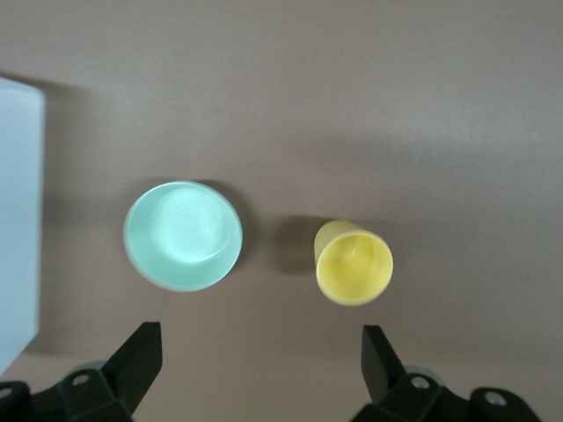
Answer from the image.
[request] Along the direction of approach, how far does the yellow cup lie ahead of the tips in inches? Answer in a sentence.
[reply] The yellow cup lies ahead of the gripper tips, along the gripper axis, by 9.7 inches.
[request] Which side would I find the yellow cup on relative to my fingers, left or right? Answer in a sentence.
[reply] From the hand's current position, the yellow cup is to the right.
